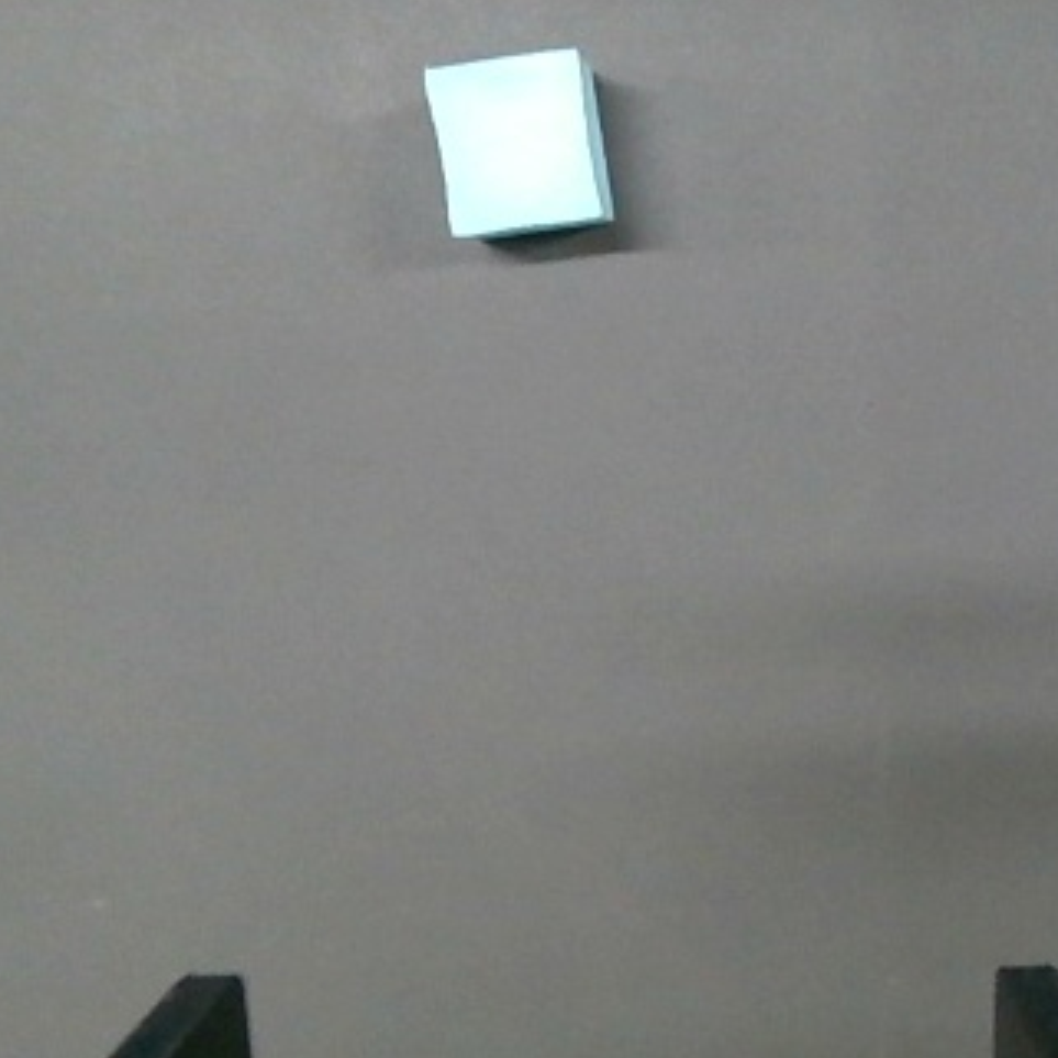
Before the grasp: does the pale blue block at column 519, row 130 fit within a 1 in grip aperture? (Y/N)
N.
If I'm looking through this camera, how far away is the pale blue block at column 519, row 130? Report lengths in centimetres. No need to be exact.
47 cm.
